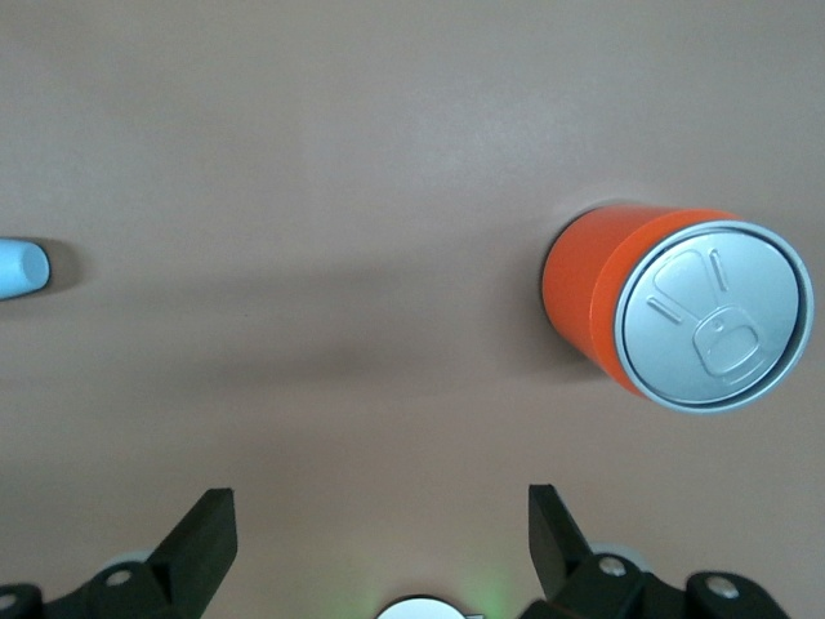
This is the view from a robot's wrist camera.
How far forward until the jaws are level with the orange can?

0.245 meters

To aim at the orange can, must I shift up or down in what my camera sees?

up

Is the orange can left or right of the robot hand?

right

